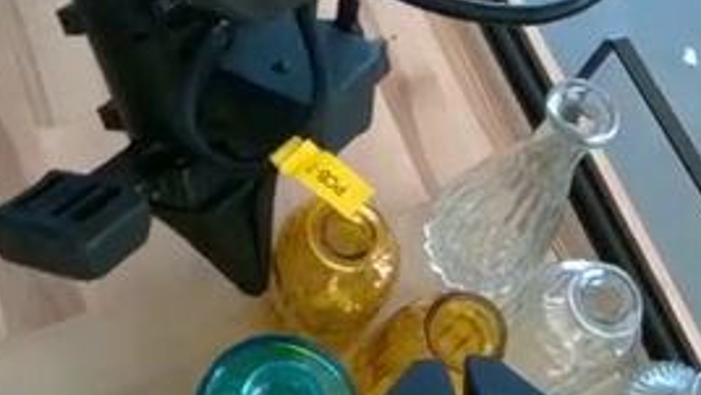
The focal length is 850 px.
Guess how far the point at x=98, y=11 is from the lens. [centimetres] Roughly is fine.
Approx. 31 centimetres.

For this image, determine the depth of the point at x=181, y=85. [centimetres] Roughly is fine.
Approx. 31 centimetres.

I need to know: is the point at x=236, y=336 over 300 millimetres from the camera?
Yep.

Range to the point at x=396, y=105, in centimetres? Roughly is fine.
Approx. 59 centimetres.

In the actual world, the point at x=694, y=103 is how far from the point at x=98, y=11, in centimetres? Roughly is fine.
Approx. 170 centimetres.

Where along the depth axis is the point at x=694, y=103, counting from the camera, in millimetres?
Approx. 1787 millimetres.

